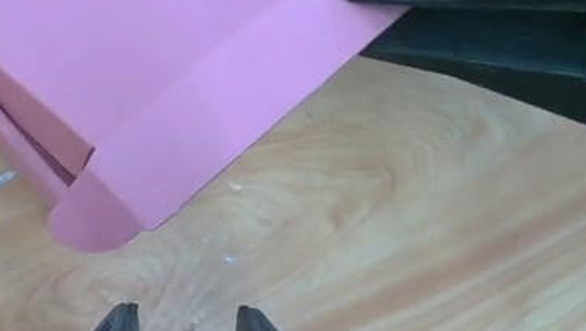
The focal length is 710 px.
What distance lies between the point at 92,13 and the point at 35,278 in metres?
0.082

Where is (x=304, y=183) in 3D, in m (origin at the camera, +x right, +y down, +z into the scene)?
(0.003, 0.007, 0.255)

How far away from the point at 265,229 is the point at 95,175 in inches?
3.75

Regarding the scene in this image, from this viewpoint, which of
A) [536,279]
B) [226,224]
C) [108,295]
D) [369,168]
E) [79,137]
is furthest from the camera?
[536,279]

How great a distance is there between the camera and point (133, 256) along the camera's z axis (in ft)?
0.726

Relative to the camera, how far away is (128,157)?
160mm

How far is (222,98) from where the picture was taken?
17.2 cm

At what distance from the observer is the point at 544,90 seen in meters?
0.198

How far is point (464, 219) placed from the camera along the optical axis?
28.1 cm

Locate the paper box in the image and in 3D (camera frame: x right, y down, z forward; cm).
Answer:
(157, 22), at (-3.5, -3.6, 18.1)

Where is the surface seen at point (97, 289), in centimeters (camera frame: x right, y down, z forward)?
(-6.2, 3.9, 21.3)

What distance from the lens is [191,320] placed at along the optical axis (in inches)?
8.83

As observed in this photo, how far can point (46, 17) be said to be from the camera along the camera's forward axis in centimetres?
18.3

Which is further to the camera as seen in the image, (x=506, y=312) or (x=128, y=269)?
(x=506, y=312)

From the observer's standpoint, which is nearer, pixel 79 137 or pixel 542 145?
pixel 79 137

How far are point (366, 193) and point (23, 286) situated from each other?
12.7cm

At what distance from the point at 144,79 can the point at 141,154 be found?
2.0 cm

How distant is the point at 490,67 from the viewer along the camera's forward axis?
198mm
